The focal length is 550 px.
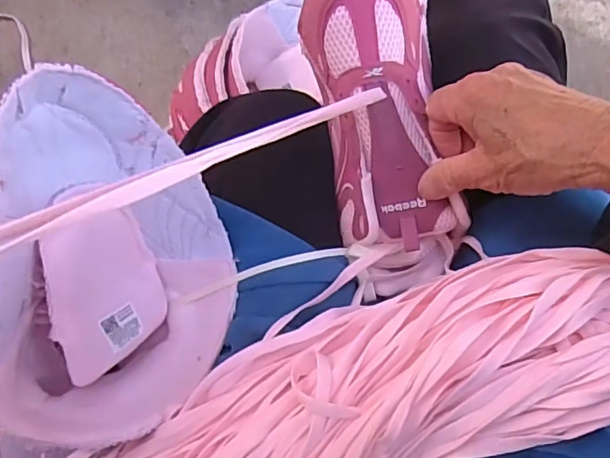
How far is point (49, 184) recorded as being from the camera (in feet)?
1.08

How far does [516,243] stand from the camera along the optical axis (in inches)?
13.85

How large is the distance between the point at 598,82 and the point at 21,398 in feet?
2.36

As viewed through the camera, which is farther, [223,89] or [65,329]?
[223,89]

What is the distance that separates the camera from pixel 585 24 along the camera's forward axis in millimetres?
693

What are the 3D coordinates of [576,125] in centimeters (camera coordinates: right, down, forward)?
(13.2, -5.0, 25.3)

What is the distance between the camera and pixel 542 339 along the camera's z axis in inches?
11.01

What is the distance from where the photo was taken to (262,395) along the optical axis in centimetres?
33.3

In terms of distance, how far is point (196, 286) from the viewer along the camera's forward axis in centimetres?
40.0

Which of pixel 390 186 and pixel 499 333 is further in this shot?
pixel 390 186

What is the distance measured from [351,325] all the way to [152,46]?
58.5 cm

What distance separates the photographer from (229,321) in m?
0.38

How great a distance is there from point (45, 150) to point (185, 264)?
4.61 inches

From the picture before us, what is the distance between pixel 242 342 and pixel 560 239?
0.22 metres

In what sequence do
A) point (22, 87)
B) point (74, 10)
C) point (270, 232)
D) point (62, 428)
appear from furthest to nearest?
point (74, 10) > point (270, 232) > point (62, 428) > point (22, 87)

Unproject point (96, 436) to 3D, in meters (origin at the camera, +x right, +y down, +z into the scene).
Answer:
(-0.117, 0.118, 0.327)

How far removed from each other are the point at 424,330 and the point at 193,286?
0.17 m

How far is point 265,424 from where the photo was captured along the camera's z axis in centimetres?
32.1

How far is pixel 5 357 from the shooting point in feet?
1.02

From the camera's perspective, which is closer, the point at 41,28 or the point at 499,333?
the point at 499,333

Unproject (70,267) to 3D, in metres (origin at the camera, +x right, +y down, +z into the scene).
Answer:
(-0.134, 0.022, 0.334)

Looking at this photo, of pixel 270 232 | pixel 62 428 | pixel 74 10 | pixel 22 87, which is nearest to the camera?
pixel 22 87

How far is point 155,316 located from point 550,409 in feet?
0.87
